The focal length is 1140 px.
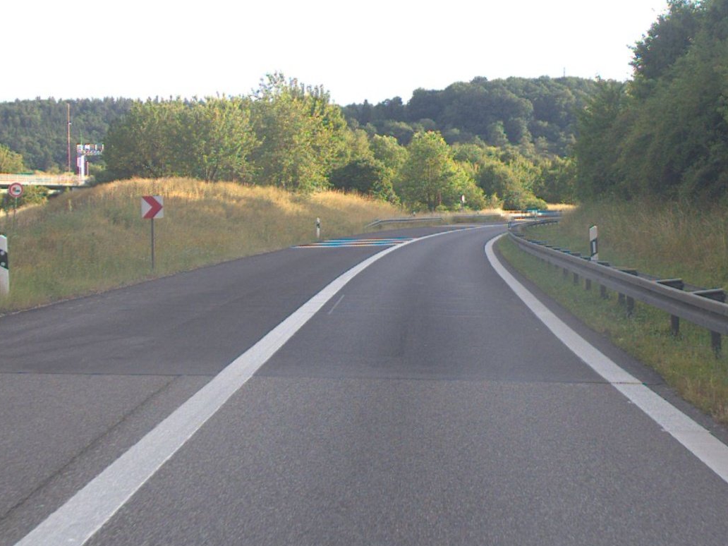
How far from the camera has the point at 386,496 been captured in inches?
244

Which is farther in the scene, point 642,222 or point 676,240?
point 642,222

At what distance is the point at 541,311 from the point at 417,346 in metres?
5.10

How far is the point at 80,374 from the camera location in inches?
422

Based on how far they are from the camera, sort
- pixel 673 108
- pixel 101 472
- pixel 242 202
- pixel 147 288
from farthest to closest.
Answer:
1. pixel 242 202
2. pixel 673 108
3. pixel 147 288
4. pixel 101 472

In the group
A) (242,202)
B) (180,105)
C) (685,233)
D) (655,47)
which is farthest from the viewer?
(180,105)

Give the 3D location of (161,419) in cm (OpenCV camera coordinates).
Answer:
(-146, 101, 845)

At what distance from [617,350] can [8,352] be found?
261 inches

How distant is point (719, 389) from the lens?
381 inches

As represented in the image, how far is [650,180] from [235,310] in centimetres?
2467

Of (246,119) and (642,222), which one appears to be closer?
(642,222)

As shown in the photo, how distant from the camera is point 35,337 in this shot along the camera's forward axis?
540 inches

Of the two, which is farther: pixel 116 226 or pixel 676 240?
pixel 116 226

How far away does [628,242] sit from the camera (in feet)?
113

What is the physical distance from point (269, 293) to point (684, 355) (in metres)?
10.5

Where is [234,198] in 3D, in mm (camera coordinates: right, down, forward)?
(-6699, -3708, 59608)

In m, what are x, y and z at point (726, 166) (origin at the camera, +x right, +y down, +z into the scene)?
(9.84, -2.75, 30.21)

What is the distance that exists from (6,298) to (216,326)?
4265 millimetres

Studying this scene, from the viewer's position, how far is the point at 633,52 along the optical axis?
176 ft

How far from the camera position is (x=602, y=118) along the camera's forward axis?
58.6 m

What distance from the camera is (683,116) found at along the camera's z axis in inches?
1285

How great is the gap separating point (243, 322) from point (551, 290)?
835 cm

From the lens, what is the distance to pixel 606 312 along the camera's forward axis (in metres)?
17.2
